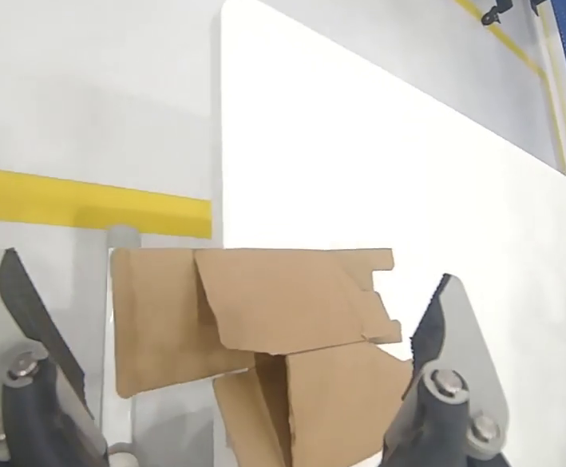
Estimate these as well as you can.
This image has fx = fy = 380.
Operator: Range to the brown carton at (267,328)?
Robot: 0.236 m
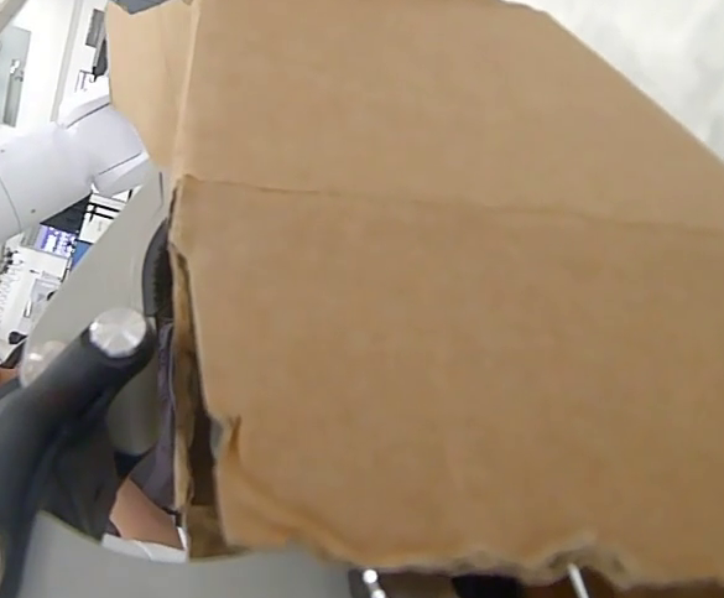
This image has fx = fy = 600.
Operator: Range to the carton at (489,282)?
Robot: 0.072 m
